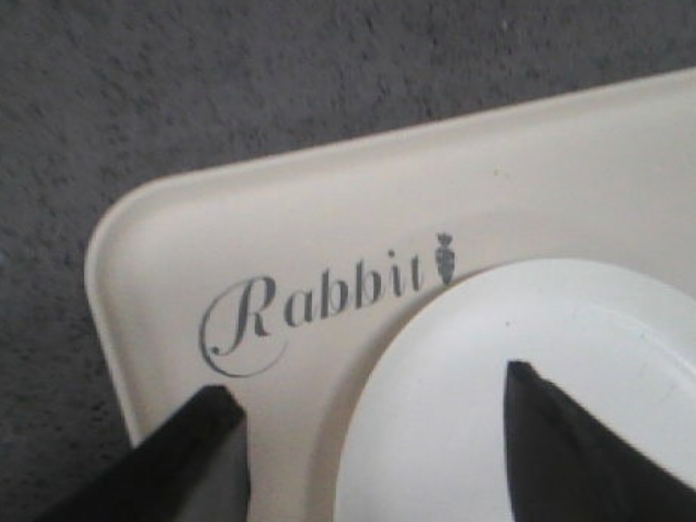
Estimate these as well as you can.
How far does the spot at pixel (300, 408) lie from the point of view of this shot (millimeters)? Roughly is fine. Format: JSON

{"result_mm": 238}

how much behind the spot at pixel (150, 506) is the spot at pixel (437, 156)
[millimeters] Roughly is fine. Format: JSON

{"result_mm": 201}

Which one is closer up, the spot at pixel (39, 41) or the spot at pixel (593, 39)? Format: JSON

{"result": "spot at pixel (39, 41)"}

How far does the camera sit from the spot at pixel (516, 387) (millimeters)? Roughly is fine. Format: JSON

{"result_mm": 126}

